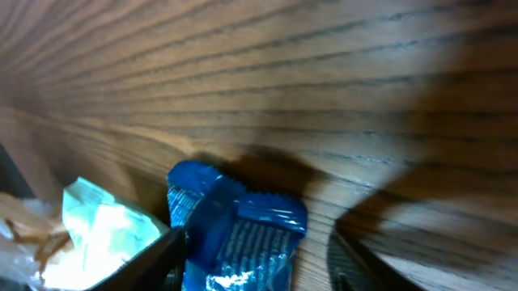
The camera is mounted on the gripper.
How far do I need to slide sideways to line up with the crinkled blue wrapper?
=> Left by 0.4 cm
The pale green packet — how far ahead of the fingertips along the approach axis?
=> 2.8 cm
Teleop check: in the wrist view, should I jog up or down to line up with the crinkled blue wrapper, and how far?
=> Up by 0.8 cm
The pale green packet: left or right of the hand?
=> Left
